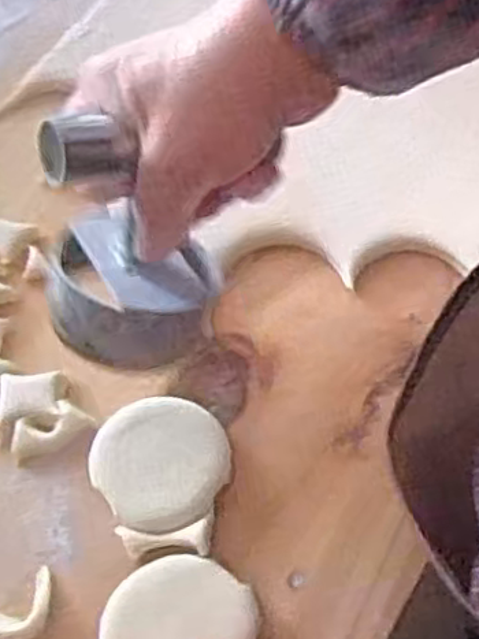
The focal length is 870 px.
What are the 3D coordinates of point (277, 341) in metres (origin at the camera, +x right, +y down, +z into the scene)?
(0.022, 0.014, 0.502)

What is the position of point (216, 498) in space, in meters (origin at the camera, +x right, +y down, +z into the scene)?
(-0.012, 0.095, 0.453)

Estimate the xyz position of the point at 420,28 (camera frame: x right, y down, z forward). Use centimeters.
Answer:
(6.3, -9.9, 30.5)

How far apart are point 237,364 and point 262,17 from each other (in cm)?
21.4

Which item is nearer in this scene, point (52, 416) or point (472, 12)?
point (472, 12)

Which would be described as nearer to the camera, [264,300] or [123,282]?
[123,282]

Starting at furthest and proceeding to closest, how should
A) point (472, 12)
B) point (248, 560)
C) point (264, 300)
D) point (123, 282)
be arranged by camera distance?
point (264, 300) → point (248, 560) → point (123, 282) → point (472, 12)

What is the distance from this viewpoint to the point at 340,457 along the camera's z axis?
0.46 metres

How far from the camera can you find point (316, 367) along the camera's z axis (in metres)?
0.49

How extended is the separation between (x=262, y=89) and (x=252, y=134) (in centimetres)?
1.7

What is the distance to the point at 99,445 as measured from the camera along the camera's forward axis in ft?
1.54

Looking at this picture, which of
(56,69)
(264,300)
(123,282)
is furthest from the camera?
(56,69)

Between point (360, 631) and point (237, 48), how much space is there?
0.28m

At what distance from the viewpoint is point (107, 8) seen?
0.63 meters

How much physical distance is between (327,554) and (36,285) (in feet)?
0.78

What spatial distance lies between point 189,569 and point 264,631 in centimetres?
4.9

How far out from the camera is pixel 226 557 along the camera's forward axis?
43.7 centimetres

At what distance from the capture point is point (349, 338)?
499mm

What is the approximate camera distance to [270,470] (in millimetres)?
461

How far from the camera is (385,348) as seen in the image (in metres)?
0.49

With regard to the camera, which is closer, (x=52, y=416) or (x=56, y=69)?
(x=52, y=416)

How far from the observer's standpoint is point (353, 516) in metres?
0.45

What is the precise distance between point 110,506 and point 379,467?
0.474 ft
